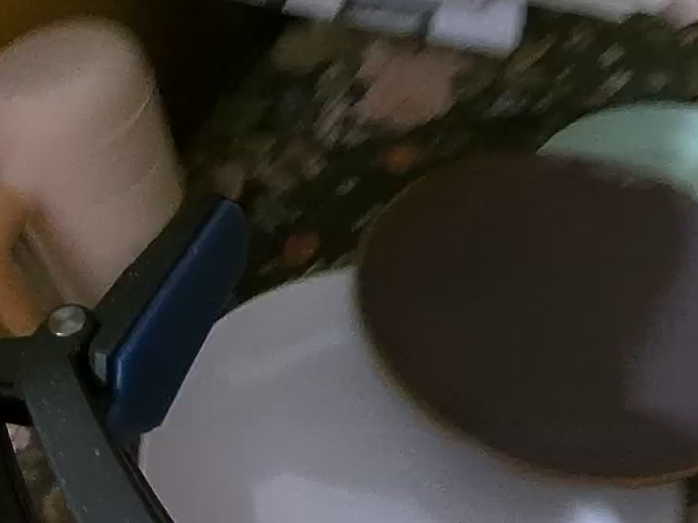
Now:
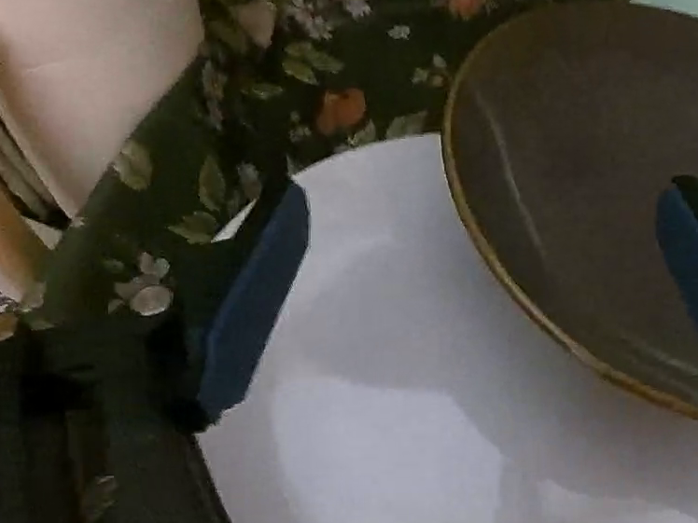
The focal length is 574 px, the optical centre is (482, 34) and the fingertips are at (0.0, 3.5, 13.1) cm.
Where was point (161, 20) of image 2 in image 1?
[151, 186]
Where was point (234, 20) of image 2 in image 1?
[212, 179]
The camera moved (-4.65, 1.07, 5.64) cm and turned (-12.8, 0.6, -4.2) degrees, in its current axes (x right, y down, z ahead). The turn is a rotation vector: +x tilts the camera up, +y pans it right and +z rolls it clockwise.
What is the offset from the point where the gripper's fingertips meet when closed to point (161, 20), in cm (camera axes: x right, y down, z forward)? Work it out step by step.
In image 1: (151, 186)
Lens distortion: too large to triangulate
Depth ~ 14.6 cm
Right of the camera ~ -9.2 cm
Down from the camera ~ -0.4 cm
Offset = (right, down, depth) - fingertips = (-9.2, -0.4, 14.6) - (0.0, 3.5, 13.1) = (-9.2, -3.9, 1.5) cm
Between the fingers? no
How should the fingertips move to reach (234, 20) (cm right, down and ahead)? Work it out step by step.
In image 1: (212, 179)
Lens distortion: too large to triangulate
Depth ~ 20.9 cm
Right of the camera ~ -9.7 cm
Down from the camera ~ -0.6 cm
Offset = (right, down, depth) - fingertips = (-9.7, -0.6, 20.9) - (0.0, 3.5, 13.1) = (-9.7, -4.1, 7.8) cm
Between the fingers? no
